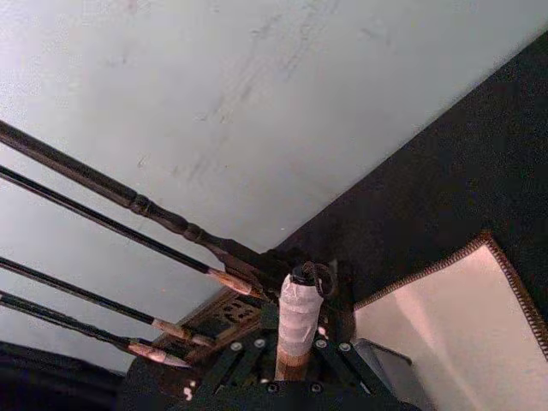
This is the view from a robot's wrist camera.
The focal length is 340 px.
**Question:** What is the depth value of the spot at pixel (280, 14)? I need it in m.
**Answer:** The camera is 0.285 metres from the spot at pixel (280, 14).

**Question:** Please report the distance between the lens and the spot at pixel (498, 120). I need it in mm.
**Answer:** Somewhere near 268 millimetres.

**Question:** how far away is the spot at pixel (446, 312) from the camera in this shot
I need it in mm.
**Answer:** Somewhere near 226 millimetres.

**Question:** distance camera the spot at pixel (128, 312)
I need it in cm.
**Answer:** 31.9 centimetres or so.

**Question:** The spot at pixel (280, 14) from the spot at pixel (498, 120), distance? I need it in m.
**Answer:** The distance is about 0.199 metres.

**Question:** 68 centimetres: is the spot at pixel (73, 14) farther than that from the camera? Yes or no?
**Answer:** No

